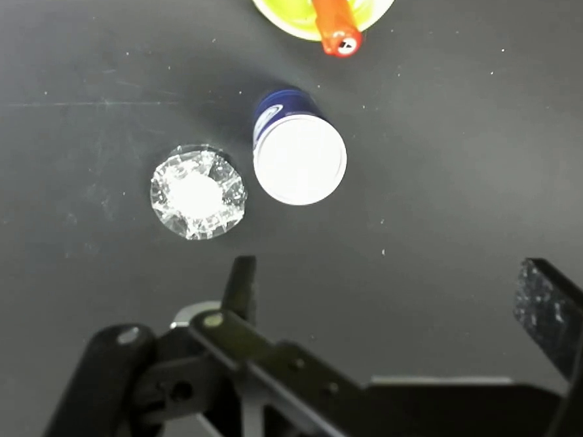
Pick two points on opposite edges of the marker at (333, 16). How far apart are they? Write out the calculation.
Actual size ≈ 1.9 cm
Edge pixels: (315, 21), (352, 11)
Apparent size = sqrt((352 - 315)^2 + (21 - 11)^2) = 38 px
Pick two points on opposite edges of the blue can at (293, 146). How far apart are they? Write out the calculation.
Actual size ≈ 5.2 cm
Edge pixels: (253, 146), (345, 146)
Apparent size = 345 - 253 = 92 px
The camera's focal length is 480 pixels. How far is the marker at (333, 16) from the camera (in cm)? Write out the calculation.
Distance from the camera = focal length * actual size / apparent size = 480 * 1.9 / 38 = 24.0 cm
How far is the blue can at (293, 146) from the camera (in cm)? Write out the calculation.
Distance from the camera = focal length * actual size / apparent size = 480 * 5.2 / 92 = 27.1 cm
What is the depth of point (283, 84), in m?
0.358
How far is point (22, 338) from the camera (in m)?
0.422
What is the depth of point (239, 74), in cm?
35.1
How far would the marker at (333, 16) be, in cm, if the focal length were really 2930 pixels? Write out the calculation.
Distance from the camera = focal length * actual size / apparent size = 2930 * 1.9 / 38 = 146.5 cm
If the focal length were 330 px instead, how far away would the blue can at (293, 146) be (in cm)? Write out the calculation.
Distance from the camera = focal length * actual size / apparent size = 330 * 5.2 / 92 = 18.7 cm
